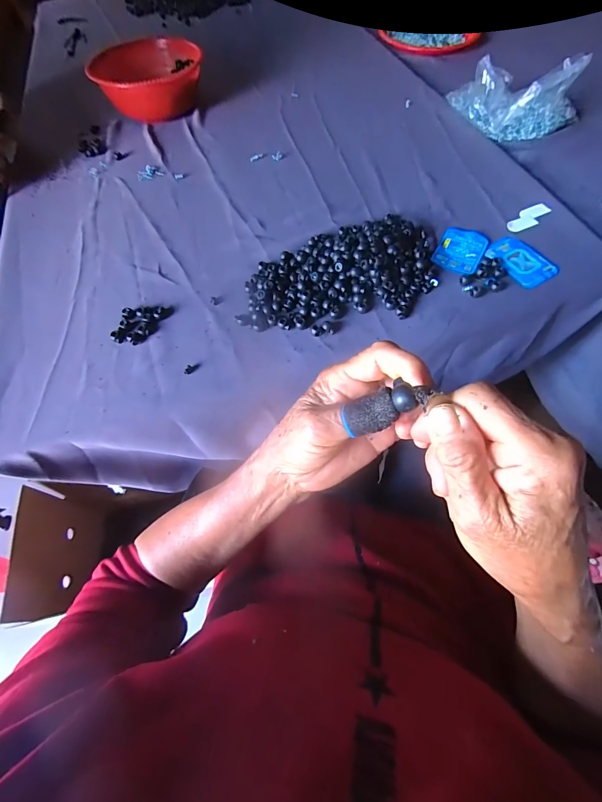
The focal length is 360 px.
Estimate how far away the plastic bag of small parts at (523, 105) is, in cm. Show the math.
Opposite edges: (447, 100), (592, 54)
Real span ≈ 29.2 cm
Span in pixels = √((592 − 447)² + (100 − 54)²) = 152 px
Depth = focal length × real span / span in pixels = 360 × 29.2 / 152 = 69.2 cm
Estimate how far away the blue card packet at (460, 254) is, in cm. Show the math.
Opposite edges: (470, 230), (450, 272)
Real span ≈ 7.1 cm
Span in pixels = √((470 − 450)² + (272 − 230)²) = 47 px
Depth = focal length × real span / span in pixels = 360 × 7.1 / 47 = 54.4 cm
